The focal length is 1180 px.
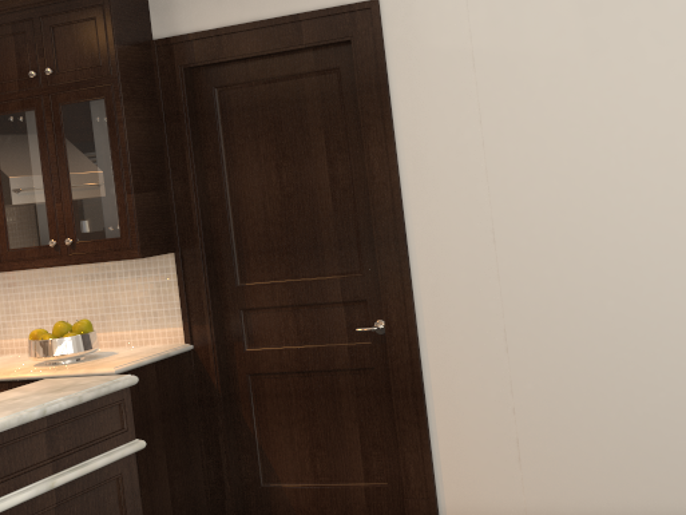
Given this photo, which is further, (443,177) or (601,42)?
(443,177)

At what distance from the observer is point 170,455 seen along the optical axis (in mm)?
5358

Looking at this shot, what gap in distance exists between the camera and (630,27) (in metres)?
4.59

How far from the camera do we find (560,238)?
15.7ft

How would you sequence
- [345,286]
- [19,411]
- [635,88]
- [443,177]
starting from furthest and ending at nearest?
[345,286]
[443,177]
[635,88]
[19,411]

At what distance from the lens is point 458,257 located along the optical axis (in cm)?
499

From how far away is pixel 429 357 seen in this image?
16.7 feet

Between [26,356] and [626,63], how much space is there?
3189 millimetres

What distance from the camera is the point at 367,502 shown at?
537cm

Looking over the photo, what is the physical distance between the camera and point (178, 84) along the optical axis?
17.9 ft

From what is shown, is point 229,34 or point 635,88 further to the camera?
point 229,34

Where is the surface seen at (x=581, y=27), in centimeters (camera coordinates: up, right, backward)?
(92, 95, -467)

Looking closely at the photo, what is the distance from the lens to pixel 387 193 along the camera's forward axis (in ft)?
16.7

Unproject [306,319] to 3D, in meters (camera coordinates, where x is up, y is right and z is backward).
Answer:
(-0.28, -0.16, -5.42)

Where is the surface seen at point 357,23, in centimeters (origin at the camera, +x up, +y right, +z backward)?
(101, 6, -506)

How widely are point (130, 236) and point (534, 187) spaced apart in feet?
5.92

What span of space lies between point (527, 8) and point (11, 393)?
261 centimetres

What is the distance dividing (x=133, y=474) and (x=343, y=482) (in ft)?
7.13

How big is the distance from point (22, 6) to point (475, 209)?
90.3 inches

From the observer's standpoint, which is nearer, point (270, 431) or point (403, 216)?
point (403, 216)

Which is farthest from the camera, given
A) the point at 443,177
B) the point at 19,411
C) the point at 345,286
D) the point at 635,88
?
the point at 345,286

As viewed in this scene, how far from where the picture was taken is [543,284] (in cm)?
484

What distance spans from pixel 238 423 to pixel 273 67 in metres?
1.67
